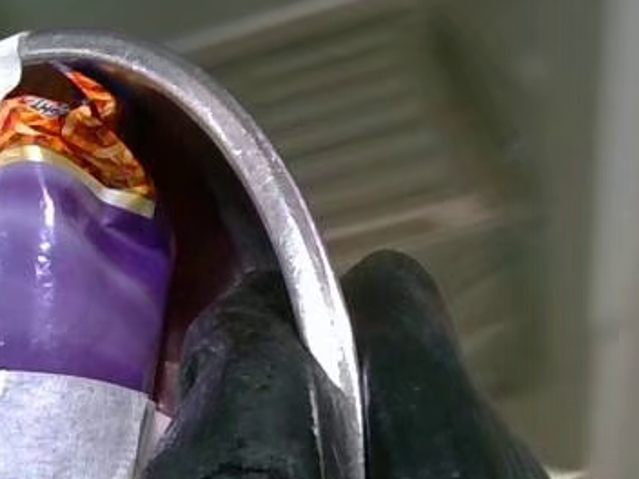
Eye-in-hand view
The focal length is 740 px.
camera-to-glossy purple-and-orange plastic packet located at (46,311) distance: 9.8 cm
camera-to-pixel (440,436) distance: 6.2 cm
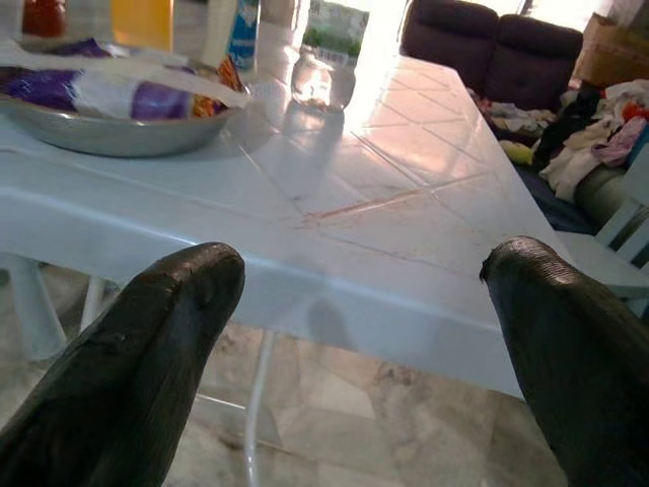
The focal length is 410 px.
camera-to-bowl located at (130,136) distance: 22.7 cm
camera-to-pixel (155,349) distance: 6.1 cm
